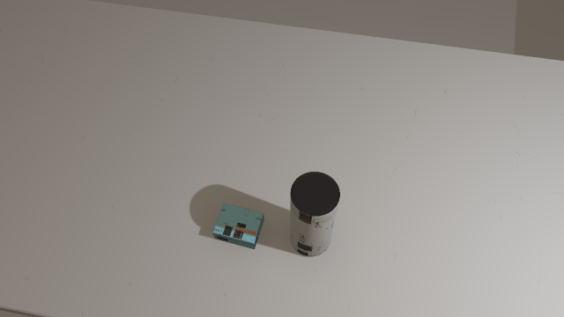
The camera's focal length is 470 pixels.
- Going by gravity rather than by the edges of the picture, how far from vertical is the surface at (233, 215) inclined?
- 90°
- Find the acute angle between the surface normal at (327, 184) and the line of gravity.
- 1°
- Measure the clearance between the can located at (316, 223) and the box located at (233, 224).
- 3.9 centimeters
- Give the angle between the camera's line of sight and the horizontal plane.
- 59°
